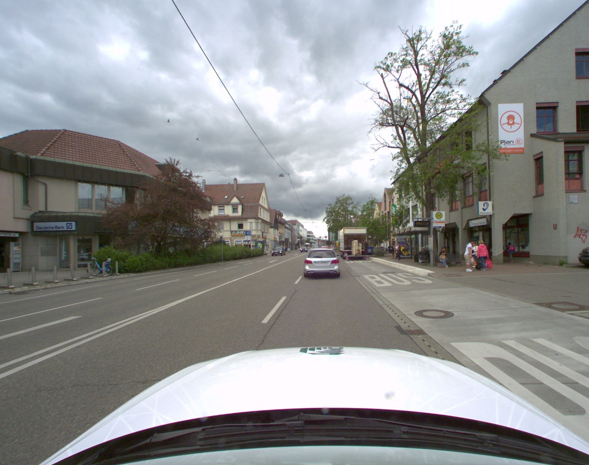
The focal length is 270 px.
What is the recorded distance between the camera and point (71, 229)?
20.8 m

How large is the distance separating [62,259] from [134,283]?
12.7m

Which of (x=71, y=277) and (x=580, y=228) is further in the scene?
(x=71, y=277)

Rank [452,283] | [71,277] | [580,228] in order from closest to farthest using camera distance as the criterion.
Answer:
[452,283]
[580,228]
[71,277]

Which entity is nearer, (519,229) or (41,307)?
(41,307)

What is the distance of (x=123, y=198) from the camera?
81.7 ft

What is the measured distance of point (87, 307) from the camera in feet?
24.9

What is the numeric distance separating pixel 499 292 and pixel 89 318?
10242mm

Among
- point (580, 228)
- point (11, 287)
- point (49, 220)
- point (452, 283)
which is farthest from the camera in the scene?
point (49, 220)

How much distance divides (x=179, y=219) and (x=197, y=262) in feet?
18.7

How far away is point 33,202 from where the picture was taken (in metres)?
21.7

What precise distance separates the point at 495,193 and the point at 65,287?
23.1m

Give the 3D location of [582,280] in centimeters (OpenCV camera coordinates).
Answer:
(967, 158, 807)

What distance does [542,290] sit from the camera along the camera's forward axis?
22.8 ft

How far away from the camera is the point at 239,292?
30.0 feet

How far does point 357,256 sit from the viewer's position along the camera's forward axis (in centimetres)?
2781

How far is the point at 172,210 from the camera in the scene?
20376 millimetres

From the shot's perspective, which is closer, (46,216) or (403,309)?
(403,309)

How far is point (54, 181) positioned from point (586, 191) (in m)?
35.0

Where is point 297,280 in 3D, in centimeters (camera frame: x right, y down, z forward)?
(21, 219, 1212)

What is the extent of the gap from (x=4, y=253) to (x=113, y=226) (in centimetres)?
916

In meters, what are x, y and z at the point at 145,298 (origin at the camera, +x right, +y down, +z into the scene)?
(-4.43, 2.00, 8.45)

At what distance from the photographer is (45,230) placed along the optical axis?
69.4 ft
